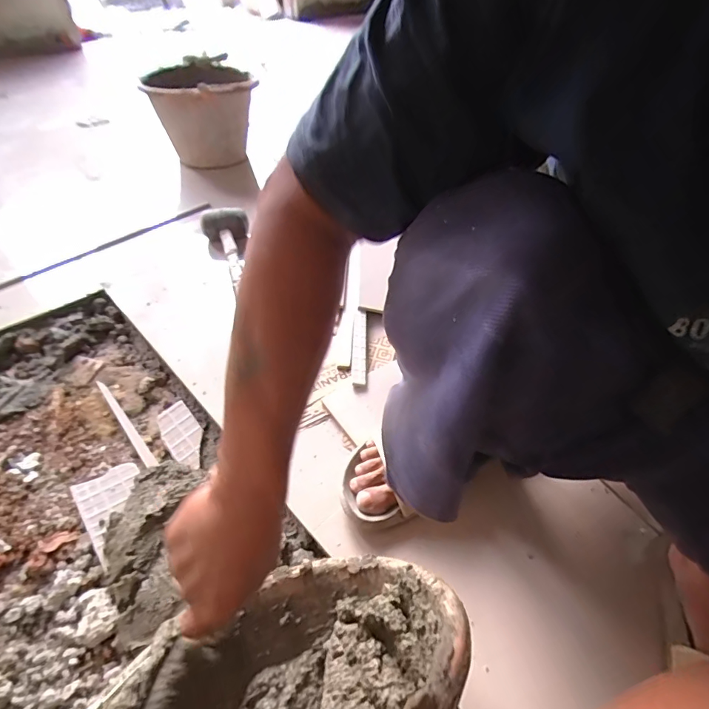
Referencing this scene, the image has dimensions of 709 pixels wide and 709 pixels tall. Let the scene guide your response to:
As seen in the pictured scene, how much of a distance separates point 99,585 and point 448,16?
0.607 m

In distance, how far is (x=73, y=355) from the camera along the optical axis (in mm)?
688

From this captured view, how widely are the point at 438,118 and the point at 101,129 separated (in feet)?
4.953

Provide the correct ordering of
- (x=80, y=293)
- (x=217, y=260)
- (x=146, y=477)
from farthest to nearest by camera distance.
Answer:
(x=217, y=260), (x=80, y=293), (x=146, y=477)

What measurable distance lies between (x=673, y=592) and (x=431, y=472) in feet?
1.362

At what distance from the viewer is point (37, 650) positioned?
0.439 meters

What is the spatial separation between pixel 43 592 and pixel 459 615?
459 mm

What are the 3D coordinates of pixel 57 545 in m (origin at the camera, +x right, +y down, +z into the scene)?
(-0.351, 0.226, 0.499)

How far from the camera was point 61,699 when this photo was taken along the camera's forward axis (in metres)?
0.410

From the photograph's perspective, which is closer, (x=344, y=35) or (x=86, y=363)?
(x=86, y=363)

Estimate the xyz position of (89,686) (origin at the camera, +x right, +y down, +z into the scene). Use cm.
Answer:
(-26.2, 32.8, 41.9)

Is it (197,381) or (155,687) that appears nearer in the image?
(155,687)

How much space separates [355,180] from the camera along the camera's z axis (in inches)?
8.71

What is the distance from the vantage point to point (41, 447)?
590 mm

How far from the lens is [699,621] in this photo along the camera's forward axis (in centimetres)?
41.3

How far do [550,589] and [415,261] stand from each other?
0.428 metres

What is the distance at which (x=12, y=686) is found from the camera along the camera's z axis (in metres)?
0.411

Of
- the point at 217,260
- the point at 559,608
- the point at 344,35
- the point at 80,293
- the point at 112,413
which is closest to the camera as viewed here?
the point at 559,608

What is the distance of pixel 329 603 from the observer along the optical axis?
416 mm

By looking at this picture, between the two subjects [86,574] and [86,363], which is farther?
[86,363]

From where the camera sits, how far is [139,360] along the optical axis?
700 millimetres

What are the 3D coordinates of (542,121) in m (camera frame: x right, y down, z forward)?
(0.093, -0.115, 0.203)

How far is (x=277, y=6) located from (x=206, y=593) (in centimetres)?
267.4
